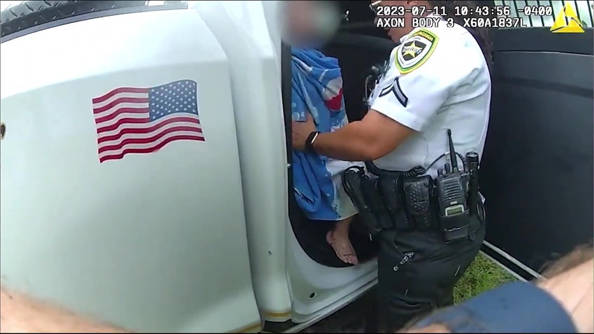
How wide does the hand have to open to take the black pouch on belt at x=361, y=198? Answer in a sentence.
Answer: To fit around the black pouch on belt at x=361, y=198, the fingers should spread 8 cm.
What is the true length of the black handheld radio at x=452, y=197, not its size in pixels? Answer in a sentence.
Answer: At its longest, the black handheld radio at x=452, y=197 measures roughly 30 cm.
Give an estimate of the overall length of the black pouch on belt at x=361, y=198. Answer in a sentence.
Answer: In the real world, the longest dimension of the black pouch on belt at x=361, y=198 is about 20 cm.
